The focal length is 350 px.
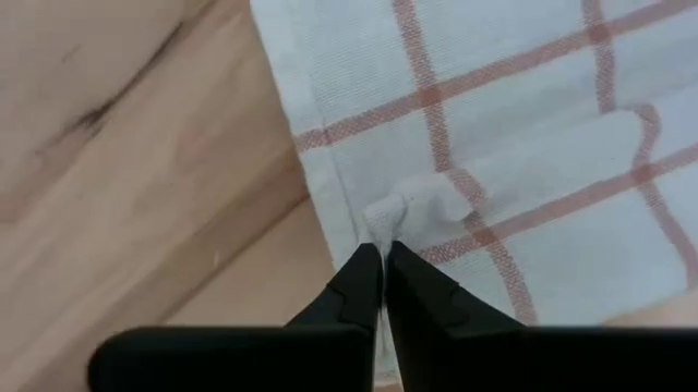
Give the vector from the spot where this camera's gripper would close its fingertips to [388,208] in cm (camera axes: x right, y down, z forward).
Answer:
(0.3, -1.6, 1.9)

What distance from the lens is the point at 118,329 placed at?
0.137 m

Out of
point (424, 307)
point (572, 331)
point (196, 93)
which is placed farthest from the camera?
point (196, 93)

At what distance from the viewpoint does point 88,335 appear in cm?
13.7

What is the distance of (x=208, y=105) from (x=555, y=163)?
0.418 feet

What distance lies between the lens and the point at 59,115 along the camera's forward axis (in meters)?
0.120

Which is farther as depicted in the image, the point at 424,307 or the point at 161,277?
the point at 161,277

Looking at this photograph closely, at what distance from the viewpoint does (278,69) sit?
0.121 metres

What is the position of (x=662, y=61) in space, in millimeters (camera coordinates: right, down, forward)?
(113, -50, 127)

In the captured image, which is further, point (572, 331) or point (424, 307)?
point (424, 307)

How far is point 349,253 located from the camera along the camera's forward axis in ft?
0.440

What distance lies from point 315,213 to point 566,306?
4.14 inches

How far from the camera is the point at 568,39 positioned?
0.123 metres

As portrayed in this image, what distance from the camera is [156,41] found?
0.387 ft

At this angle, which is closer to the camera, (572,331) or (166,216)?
(572,331)

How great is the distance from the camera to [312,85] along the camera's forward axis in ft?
0.402

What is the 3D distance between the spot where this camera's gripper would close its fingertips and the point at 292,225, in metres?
0.042

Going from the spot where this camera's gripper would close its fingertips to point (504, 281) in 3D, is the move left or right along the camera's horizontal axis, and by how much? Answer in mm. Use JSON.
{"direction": "right", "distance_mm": 48}

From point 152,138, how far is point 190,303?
64mm

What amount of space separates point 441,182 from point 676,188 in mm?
92

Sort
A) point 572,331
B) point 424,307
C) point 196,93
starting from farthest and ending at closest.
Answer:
point 196,93, point 424,307, point 572,331

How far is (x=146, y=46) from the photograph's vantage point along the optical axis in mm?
118

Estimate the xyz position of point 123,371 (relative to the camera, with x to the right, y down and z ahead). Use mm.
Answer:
(-23, 17, 36)

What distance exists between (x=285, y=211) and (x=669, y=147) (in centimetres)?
14.7

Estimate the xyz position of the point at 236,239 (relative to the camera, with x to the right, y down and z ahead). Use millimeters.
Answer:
(-44, 15, 134)

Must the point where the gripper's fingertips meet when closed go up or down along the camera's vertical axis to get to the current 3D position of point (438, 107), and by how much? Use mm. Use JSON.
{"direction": "up", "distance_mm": 52}

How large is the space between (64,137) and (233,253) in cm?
7.0
